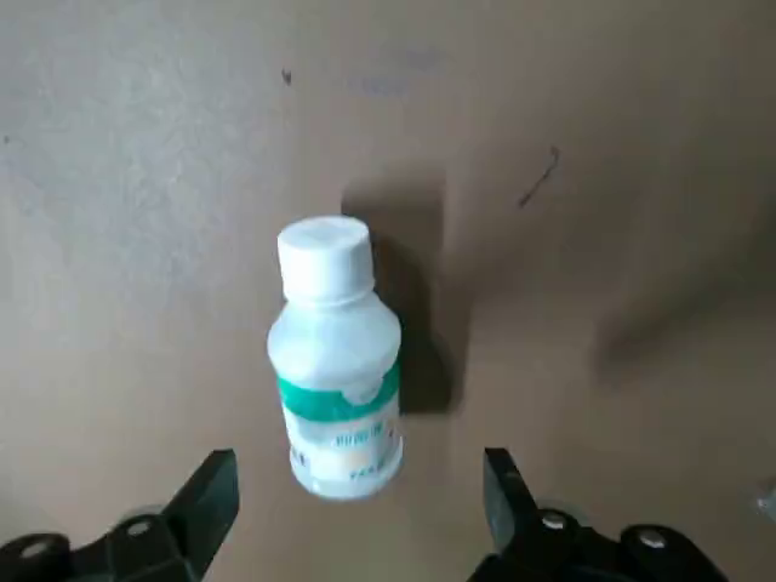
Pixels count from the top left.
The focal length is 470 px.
Straight-line range from the fingertips to the disinfectant seen at <337, 365>: 3.4 cm.
